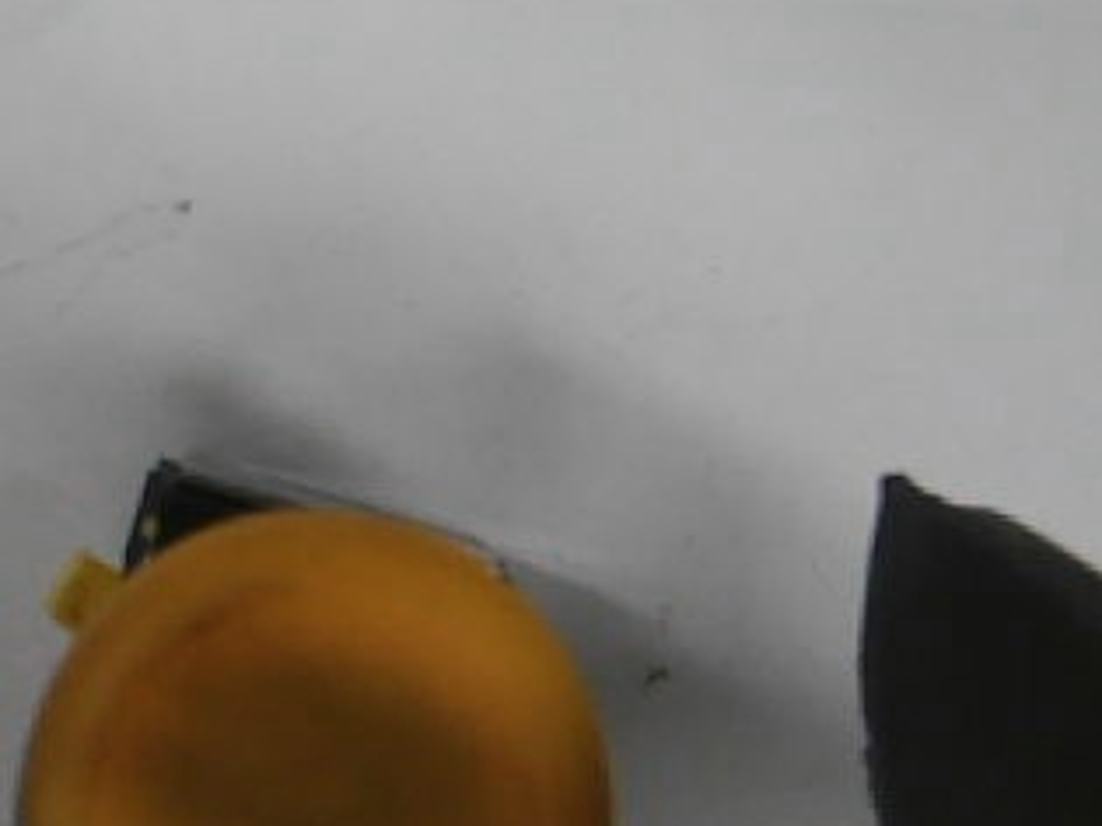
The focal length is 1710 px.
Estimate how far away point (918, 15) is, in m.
0.195
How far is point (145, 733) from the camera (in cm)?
11.0
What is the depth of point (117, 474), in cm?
18.5
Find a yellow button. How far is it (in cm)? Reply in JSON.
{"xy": [316, 799], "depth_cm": 11.0}
